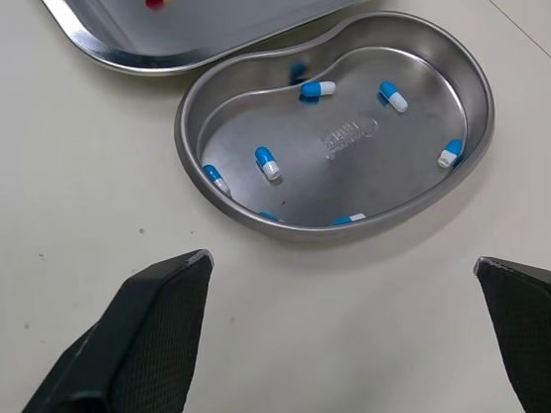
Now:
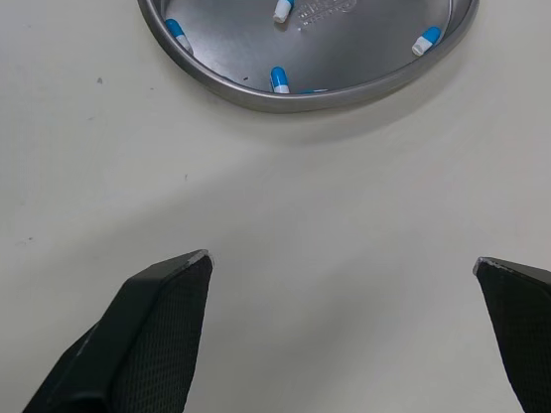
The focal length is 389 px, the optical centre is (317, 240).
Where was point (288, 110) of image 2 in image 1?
[328, 240]
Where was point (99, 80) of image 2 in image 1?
[141, 231]
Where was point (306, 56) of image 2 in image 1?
[336, 182]
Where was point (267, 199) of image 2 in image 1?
[315, 332]
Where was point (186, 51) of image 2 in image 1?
[224, 194]
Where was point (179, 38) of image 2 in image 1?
[217, 182]
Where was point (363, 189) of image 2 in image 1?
[413, 309]
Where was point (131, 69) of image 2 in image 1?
[171, 216]
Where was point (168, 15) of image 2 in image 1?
[204, 161]
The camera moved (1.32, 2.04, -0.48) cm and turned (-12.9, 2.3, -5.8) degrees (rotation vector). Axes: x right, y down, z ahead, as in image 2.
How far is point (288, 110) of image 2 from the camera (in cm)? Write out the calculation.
In image 1: (328, 240)
Lens distortion: small
Corrected for the turn = (328, 240) rotated by (12.9, -2.3, 5.8) degrees = (317, 151)
Disparity in y = 151 - 110 = 41 px
Pixels from centre = 151 - 240 = -89 px
Depth = (focal length · move down - pixels from centre · move ahead) / disparity = (389 · 2.04 - (-89) · (-0.48)) / 41 = (793.56 - 42.72) / 41 = 750.84 / 41 = 18.3 cm
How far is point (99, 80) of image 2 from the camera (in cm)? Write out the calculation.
In image 1: (141, 231)
Lens distortion: small
Corrected for the turn = (141, 231) rotated by (12.9, -2.3, 5.8) degrees = (121, 120)
Disparity in y = 120 - 80 = 40 px
Pixels from centre = 120 - 240 = -120 px
Depth = (focal length · move down - pixels from centre · move ahead) / disparity = (389 · 2.04 - (-120) · (-0.48)) / 40 = (793.56 - 57.6) / 40 = 735.96 / 40 = 18.4 cm
